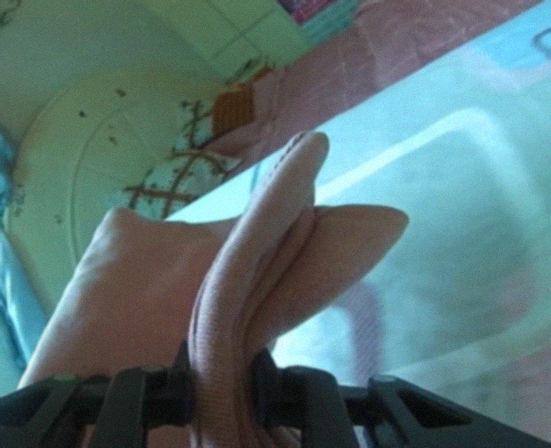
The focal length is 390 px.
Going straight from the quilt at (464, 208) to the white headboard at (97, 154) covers 53 inches.
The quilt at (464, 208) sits 11 inches from the camera.
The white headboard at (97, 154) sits 53 inches from the camera.
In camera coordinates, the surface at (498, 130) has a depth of 12 inches.
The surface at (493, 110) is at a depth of 13 inches.
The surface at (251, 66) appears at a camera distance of 93 inches.
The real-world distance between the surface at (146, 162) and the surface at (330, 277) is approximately 60 inches.
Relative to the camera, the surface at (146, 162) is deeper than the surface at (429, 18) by 18 inches.
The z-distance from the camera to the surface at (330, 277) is 5 inches.
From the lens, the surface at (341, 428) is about 3 inches away.
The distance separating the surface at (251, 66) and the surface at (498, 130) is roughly 89 inches.
